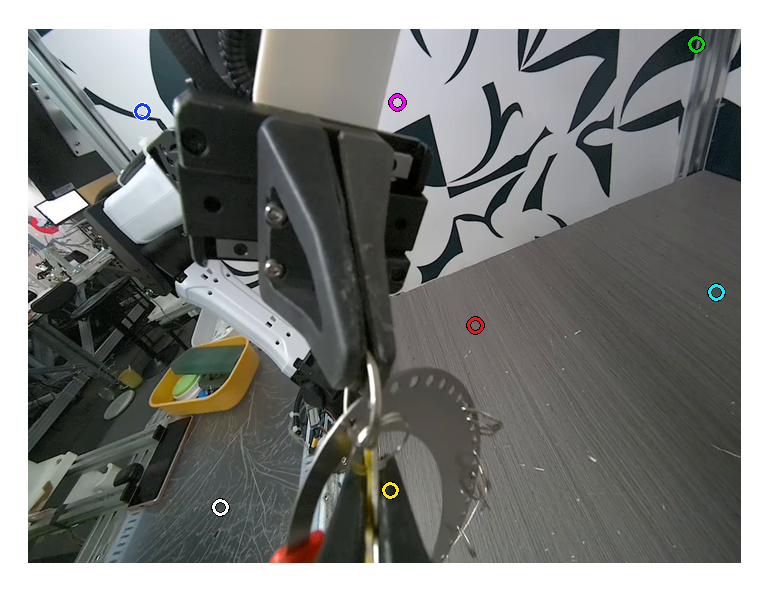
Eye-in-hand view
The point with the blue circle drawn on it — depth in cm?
around 51.0 centimetres
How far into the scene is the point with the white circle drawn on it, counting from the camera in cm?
around 47.1 centimetres
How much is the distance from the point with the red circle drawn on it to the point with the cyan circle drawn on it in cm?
around 31.9 centimetres
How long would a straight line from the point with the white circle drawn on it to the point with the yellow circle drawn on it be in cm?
around 55.3 centimetres
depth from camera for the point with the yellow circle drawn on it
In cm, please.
around 7.4 centimetres
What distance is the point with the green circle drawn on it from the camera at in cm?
around 54.8 centimetres
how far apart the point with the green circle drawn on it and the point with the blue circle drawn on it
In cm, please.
around 96.4 centimetres
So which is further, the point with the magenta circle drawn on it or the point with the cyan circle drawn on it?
the point with the magenta circle drawn on it
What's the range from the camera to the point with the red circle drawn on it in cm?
around 54.7 centimetres
